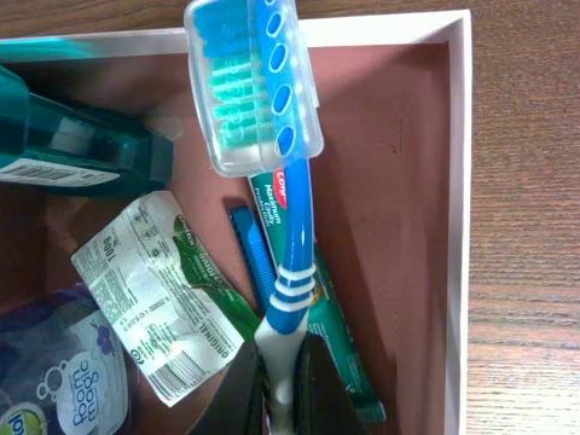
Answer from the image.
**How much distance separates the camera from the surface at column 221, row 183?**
197 mm

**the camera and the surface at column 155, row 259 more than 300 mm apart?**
Nope

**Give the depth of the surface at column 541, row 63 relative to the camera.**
185 mm

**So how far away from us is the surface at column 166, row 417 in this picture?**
200 mm

